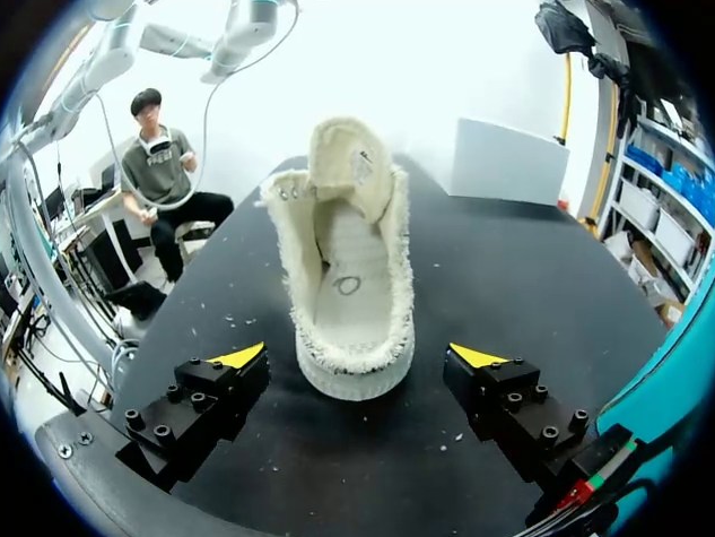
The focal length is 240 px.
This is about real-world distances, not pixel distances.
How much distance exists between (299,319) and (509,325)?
16.6 cm

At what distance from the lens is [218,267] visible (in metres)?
0.238

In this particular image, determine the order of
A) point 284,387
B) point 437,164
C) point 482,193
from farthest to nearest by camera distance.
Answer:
point 437,164 > point 482,193 > point 284,387

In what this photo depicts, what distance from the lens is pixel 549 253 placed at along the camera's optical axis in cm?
24.7

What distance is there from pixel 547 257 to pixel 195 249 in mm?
1918

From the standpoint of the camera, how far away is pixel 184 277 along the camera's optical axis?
226 millimetres

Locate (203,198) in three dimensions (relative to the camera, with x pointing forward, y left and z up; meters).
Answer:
(1.088, 0.854, 0.386)

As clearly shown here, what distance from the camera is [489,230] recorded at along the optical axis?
29.3 cm

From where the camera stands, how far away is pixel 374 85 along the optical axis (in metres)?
1.090

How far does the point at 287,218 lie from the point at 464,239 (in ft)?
0.706

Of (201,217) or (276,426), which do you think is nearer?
(276,426)

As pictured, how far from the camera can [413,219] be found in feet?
1.020

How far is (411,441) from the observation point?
0.107 m

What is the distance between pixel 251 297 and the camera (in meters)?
0.201

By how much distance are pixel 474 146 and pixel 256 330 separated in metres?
0.403

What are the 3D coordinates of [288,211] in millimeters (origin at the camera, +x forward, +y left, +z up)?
(163, 49, 40)

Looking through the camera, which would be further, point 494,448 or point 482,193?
point 482,193

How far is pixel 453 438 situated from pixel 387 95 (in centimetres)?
152.1

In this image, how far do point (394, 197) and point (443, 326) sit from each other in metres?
0.103

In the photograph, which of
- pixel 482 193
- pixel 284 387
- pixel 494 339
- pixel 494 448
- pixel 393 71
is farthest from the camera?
pixel 393 71

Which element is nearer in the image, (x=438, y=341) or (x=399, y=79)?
(x=438, y=341)

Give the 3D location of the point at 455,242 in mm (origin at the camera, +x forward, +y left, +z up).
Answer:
(266, -117, 31)

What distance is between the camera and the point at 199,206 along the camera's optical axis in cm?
108.3
